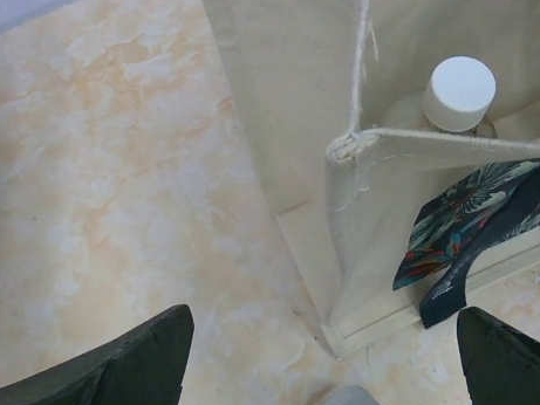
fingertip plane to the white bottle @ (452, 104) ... 10.6 centimeters
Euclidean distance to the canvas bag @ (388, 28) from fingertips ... 21.1 centimeters
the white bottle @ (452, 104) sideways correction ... 5.7 centimeters to the right
